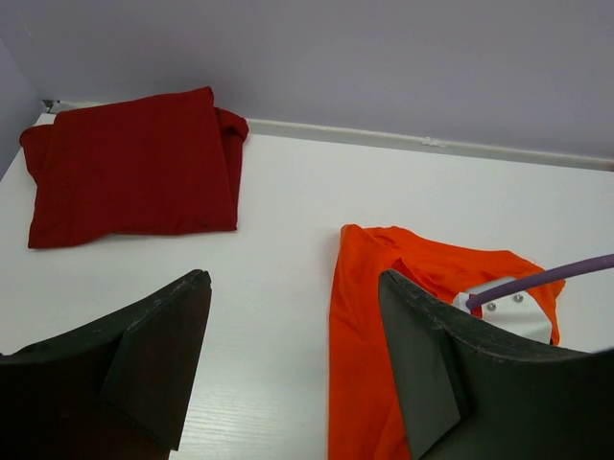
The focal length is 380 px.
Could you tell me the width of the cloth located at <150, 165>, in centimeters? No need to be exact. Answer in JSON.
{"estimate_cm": 26}
